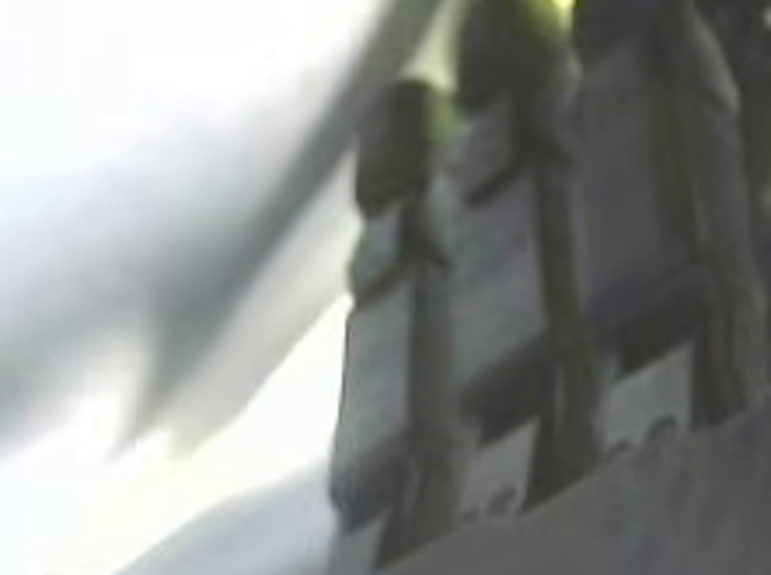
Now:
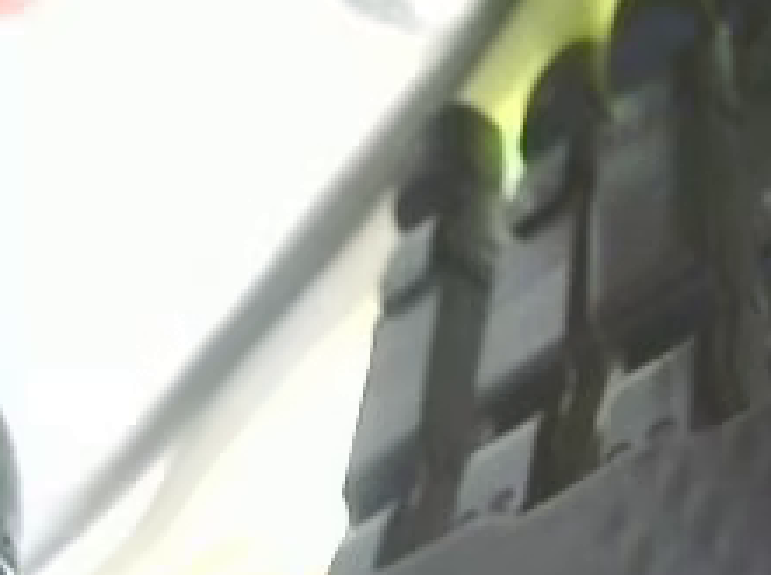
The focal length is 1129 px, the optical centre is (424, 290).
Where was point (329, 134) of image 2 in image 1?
[286, 7]
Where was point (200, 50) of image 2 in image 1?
out of view
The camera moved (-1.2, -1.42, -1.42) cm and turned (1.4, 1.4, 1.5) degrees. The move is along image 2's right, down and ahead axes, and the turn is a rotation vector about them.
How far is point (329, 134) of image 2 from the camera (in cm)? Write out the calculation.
Same point in image 1: (286, 7)
Lens distortion: small
Corrected for the turn = (286, 7) rotated by (-1.4, -1.4, -1.5) degrees = (252, 39)
Disparity in y = 39 - 134 = -95 px
Pixels from centre = 39 - 290 = -251 px
Depth = (focal length * move down - pixels from centre * move ahead) / disparity = (1129 * (-1.42) - (-251) * (-1.42)) / (-95) = (-1603.18 - 356.42) / (-95) = -1959.6 / (-95) = 20.6 cm
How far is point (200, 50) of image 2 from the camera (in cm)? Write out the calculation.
Same point in image 1: out of view, so can't triangulate
Estimated depth: about 17.2 cm
